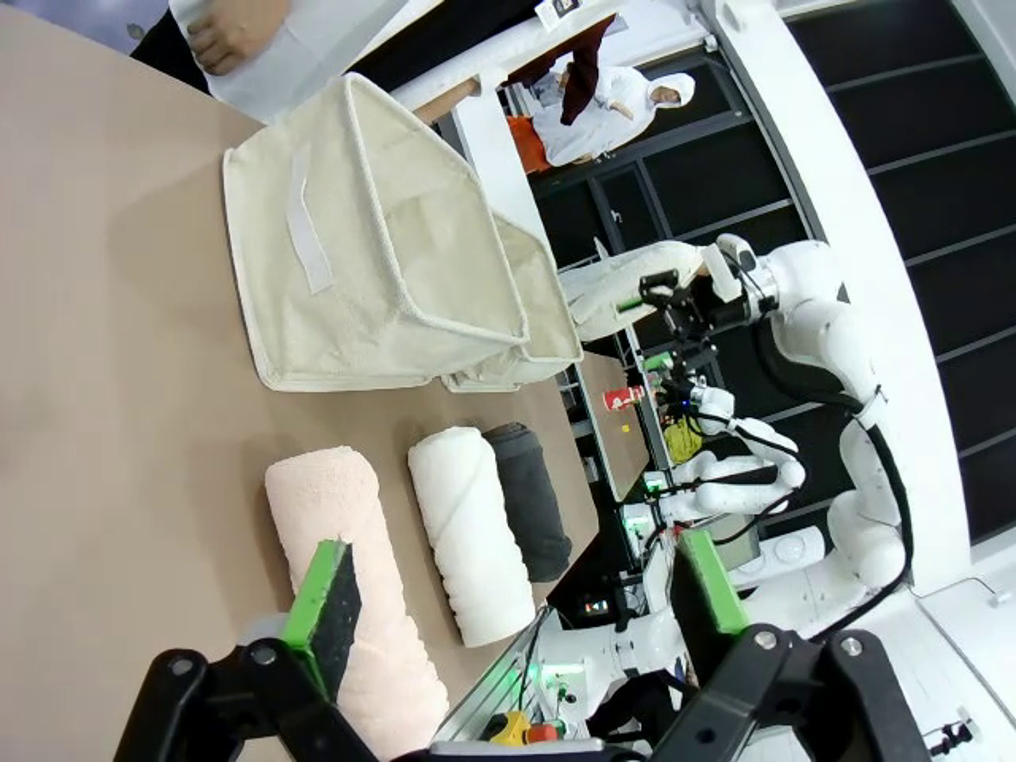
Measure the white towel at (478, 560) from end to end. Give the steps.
Actual size ≈ 20.7 cm
Edges: (443, 431), (500, 638)
Apparent size = √((500 - 443)² + (638 - 431)²) = 215 px
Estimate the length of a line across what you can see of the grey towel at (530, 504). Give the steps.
Actual size ≈ 20.6 cm
Edges: (505, 424), (553, 579)
Apparent size = √((553 - 505)² + (579 - 424)²) = 162 px
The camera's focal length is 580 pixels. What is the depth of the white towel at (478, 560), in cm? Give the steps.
Distance from the camera = focal length × actual size / apparent size = 580 × 20.7 / 215 = 55.8 cm
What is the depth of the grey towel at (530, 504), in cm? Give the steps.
Distance from the camera = focal length × actual size / apparent size = 580 × 20.6 / 162 = 73.8 cm
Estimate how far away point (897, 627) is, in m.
3.078
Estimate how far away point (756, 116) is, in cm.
362.5
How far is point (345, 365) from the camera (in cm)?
41.7
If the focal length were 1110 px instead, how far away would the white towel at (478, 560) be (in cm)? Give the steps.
Distance from the camera = focal length × actual size / apparent size = 1110 × 20.7 / 215 = 106.9 cm
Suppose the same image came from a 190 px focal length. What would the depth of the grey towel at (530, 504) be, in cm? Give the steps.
Distance from the camera = focal length × actual size / apparent size = 190 × 20.6 / 162 = 24.2 cm
